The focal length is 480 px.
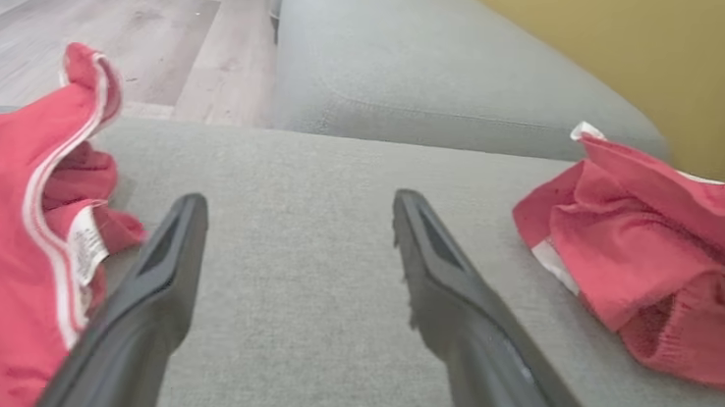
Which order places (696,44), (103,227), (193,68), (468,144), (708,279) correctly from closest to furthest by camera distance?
(103,227), (708,279), (468,144), (696,44), (193,68)

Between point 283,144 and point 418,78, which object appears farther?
point 418,78

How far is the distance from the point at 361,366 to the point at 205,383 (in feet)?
0.24

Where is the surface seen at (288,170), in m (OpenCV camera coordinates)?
(-0.058, -0.026, 0.374)

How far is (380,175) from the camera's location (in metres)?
0.40

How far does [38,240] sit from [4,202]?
1.23 inches

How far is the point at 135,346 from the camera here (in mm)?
68

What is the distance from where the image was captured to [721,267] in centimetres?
25.8

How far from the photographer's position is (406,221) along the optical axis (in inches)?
3.90

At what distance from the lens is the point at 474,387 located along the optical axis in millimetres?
72

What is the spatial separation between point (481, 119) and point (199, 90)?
3.090 ft

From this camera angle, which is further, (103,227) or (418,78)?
(418,78)

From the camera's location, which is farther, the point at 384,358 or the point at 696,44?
the point at 696,44

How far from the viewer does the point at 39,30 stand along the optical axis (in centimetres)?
145.8

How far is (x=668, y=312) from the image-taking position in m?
0.27

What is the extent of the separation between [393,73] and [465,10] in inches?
22.62

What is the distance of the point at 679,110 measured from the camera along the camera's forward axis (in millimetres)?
815

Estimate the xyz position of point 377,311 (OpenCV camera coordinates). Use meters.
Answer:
(0.007, 0.058, 0.266)

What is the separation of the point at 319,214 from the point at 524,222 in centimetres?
13.6

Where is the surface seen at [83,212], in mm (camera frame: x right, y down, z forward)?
(-130, 5, 210)

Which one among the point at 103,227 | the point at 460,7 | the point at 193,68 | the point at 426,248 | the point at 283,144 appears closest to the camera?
the point at 426,248

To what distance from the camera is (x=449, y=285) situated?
0.08m

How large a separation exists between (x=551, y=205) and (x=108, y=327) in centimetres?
29.2
